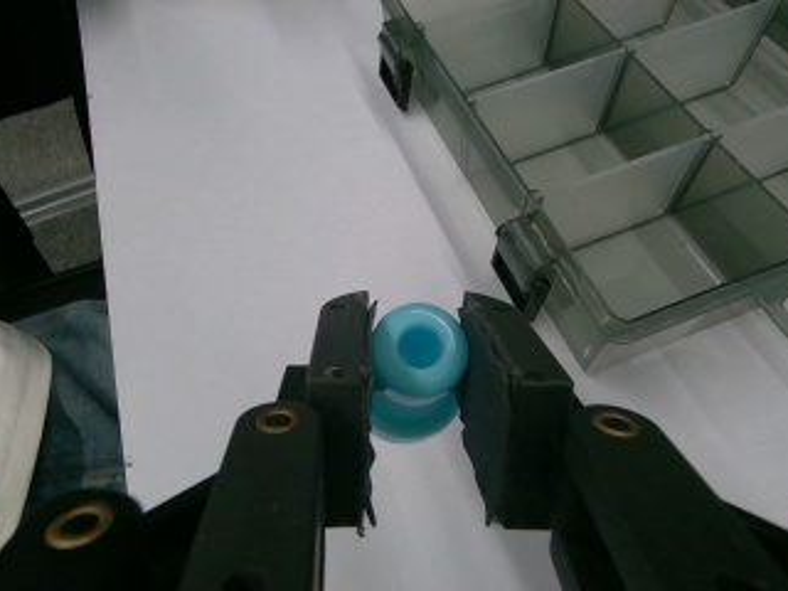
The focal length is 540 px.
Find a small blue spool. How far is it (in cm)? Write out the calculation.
Pixel: (417, 336)
Endpoints: (419, 304), (419, 439)
Span in pixels = 439 - 304 = 135 px
Physical span ~ 2.6 cm
Depth = focal length * physical span / span in pixels = 540 * 2.6 / 135 = 10.4 cm
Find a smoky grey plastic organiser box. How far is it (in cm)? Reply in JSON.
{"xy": [661, 124], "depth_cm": 19.3}
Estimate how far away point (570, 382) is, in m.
0.073
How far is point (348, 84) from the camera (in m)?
0.267
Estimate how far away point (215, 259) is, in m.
0.225
